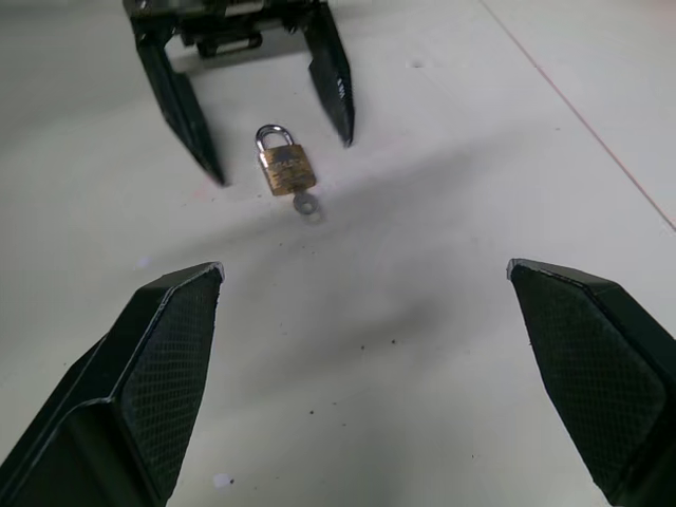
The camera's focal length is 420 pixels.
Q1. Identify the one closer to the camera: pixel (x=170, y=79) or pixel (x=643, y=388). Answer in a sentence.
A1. In this photo, of pixel (x=170, y=79) and pixel (x=643, y=388), the one closer to the camera is pixel (x=643, y=388).

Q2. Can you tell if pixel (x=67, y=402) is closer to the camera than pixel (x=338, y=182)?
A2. Yes.

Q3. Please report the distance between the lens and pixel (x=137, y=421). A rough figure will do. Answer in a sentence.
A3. From the viewpoint of this photo, pixel (x=137, y=421) is 61 mm away.

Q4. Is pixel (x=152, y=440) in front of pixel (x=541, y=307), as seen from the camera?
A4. Yes.

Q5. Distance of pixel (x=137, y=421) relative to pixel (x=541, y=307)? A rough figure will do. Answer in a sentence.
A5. From pixel (x=541, y=307) to pixel (x=137, y=421) it is 79 mm.

